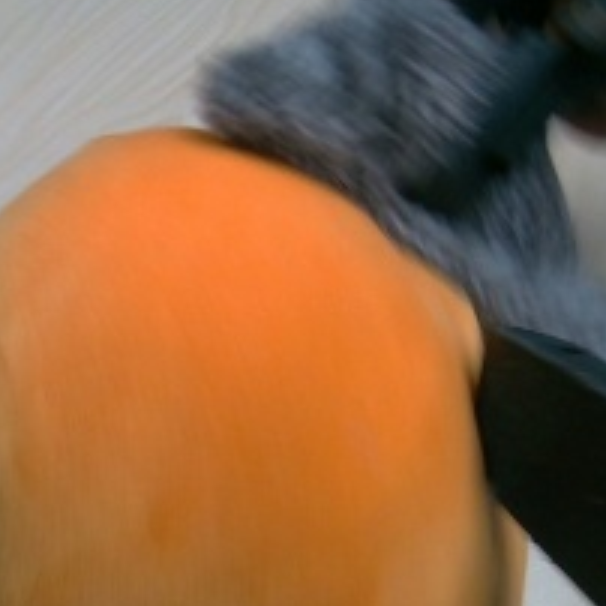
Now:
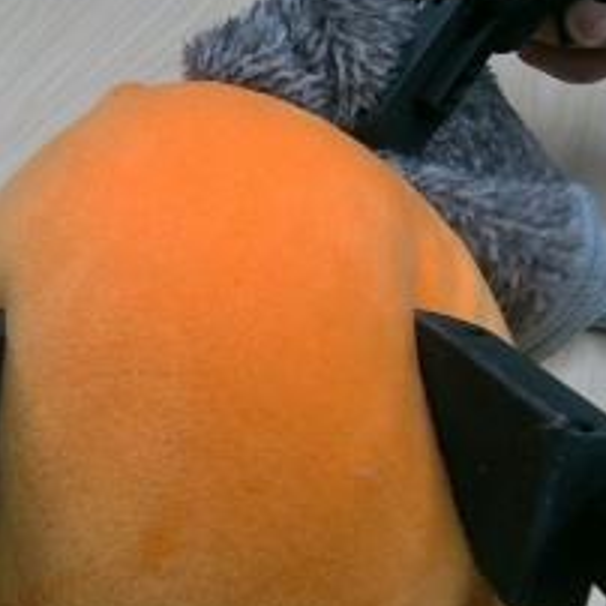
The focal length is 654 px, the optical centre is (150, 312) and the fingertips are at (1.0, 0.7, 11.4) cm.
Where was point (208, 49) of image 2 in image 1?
[224, 83]
